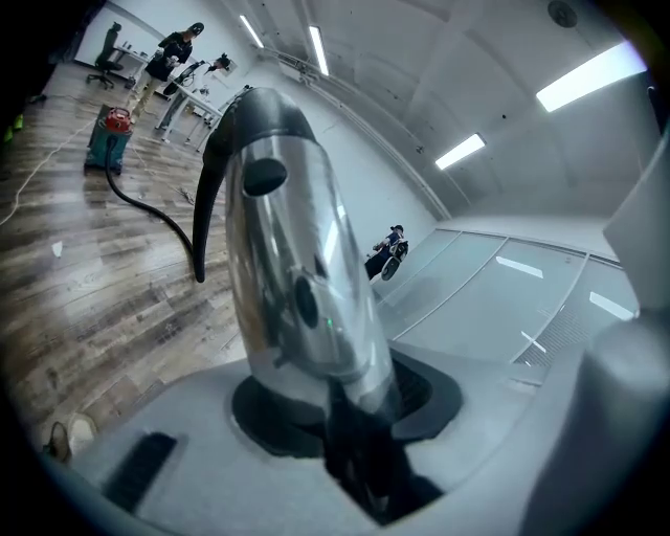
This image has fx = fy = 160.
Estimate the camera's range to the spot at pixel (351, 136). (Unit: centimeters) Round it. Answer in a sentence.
Along the camera's viewing axis, the spot at pixel (351, 136) is 334cm out.

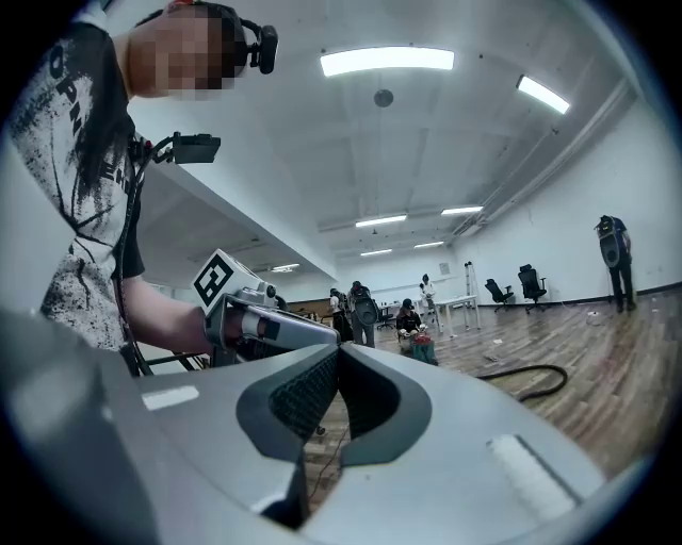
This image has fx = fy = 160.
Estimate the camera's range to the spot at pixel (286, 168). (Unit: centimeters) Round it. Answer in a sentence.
Along the camera's viewing axis, the spot at pixel (286, 168) is 285cm out.

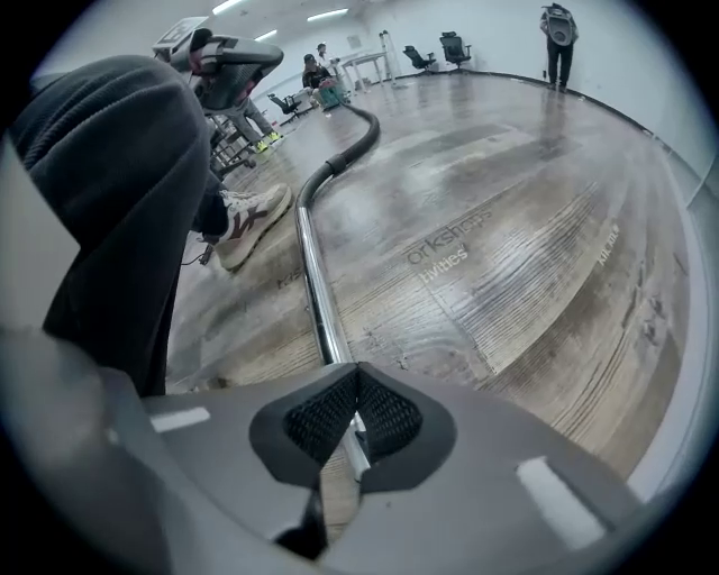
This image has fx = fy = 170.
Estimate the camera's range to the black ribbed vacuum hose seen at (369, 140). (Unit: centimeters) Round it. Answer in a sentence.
Along the camera's viewing axis, the black ribbed vacuum hose seen at (369, 140) is 48cm out.

